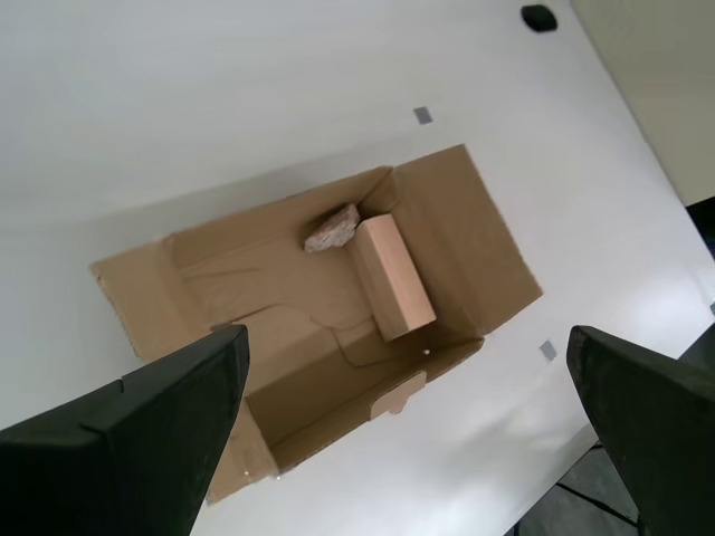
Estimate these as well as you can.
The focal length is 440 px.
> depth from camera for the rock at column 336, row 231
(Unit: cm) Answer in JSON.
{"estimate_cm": 46.6}
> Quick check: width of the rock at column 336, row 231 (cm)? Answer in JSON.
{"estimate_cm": 3.1}
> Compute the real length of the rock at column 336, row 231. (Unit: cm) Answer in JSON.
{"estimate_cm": 6.6}
